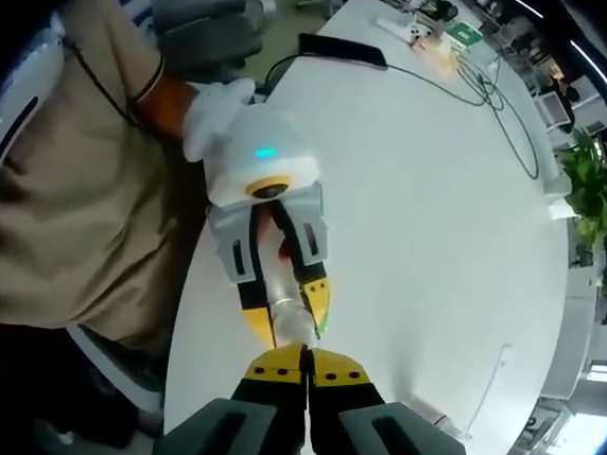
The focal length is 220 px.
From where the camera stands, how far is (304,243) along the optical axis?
0.177 meters

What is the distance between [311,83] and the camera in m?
0.286

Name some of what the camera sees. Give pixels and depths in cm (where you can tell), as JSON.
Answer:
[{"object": "plant", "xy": [590, 185]}, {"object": "bottle", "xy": [289, 309]}, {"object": "chair", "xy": [193, 25]}, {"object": "white glove", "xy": [217, 110], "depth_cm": 10.5}]

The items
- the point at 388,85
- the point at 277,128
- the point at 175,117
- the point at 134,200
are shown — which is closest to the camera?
the point at 277,128

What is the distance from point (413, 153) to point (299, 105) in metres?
0.177

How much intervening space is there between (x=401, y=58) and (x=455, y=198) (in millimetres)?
329

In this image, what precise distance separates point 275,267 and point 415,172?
23.1 cm

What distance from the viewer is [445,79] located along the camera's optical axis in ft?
1.226

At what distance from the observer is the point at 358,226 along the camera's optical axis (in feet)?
0.831

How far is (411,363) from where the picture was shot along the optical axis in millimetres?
233

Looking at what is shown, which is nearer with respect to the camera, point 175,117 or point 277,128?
point 277,128

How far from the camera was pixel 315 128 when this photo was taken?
269mm

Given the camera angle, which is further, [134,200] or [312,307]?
[134,200]

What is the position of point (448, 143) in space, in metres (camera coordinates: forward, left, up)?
(0.317, -0.252, 0.152)

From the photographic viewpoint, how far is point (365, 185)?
0.266 meters

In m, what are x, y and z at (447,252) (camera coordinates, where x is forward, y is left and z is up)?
(0.272, -0.204, -0.034)

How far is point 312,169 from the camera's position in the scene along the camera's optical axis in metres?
0.126

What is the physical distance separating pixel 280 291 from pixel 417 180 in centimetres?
23.4
